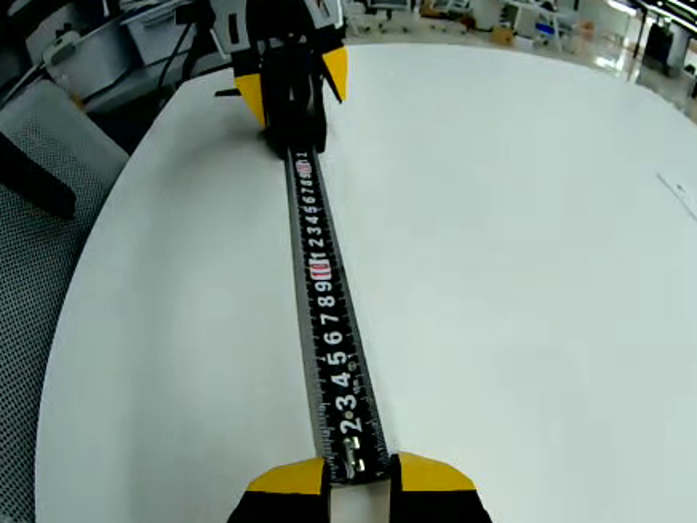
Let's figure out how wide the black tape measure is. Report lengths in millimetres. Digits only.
25
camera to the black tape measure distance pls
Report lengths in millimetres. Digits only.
121
